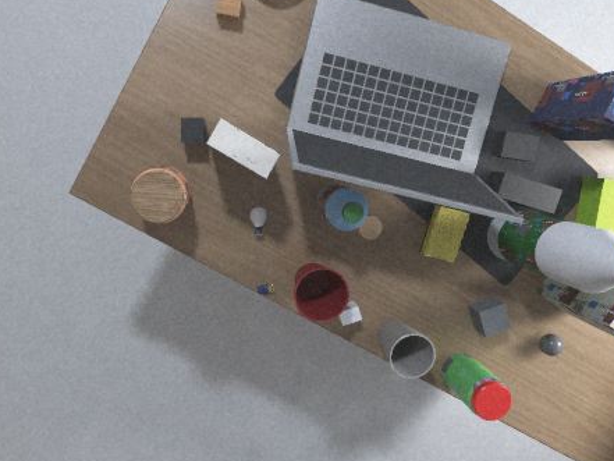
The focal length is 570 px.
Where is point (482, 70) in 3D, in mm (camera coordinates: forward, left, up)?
(950, -283, 259)

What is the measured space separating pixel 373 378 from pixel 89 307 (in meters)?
0.85

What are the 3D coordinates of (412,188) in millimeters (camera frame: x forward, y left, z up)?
(778, -141, 55)

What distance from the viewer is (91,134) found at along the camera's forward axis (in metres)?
1.49

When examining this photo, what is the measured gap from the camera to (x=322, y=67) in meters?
0.91

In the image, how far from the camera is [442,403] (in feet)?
5.74

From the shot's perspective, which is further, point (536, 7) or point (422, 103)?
point (536, 7)

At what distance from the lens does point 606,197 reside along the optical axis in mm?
967

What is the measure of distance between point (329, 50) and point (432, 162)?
9.74 inches

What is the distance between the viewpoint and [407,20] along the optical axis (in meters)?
0.92

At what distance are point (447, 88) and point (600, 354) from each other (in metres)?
0.57

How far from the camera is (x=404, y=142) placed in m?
0.95

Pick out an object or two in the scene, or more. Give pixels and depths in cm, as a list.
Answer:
- block (524, 191): 94.7 cm
- bottle (567, 252): 77.9 cm

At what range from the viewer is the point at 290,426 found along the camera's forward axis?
1.69 metres

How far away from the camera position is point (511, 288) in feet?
3.37

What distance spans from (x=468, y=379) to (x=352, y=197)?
36.1 centimetres
